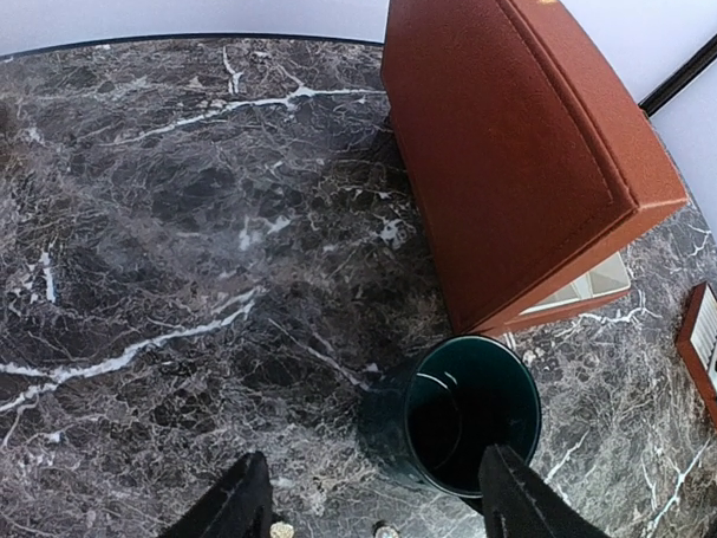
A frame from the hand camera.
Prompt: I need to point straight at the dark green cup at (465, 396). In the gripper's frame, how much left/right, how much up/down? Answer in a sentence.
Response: You'd move 65 mm to the right and 110 mm down.

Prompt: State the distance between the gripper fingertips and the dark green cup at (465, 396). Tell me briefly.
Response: 190 mm away.

